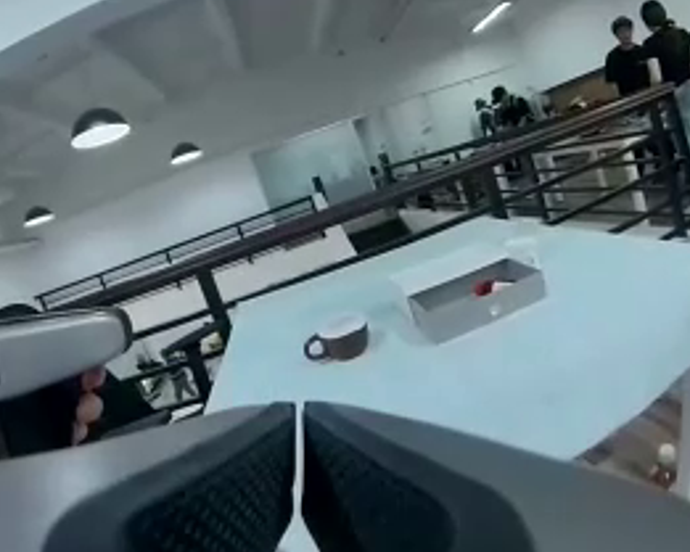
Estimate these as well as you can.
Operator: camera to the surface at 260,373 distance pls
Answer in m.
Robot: 0.873
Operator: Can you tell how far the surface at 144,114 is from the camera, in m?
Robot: 5.311
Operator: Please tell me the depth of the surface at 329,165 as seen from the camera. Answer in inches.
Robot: 246.2
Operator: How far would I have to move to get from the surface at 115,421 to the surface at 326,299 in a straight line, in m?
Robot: 0.839
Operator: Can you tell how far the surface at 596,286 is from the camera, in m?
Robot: 0.730
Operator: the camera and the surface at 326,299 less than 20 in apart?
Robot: No
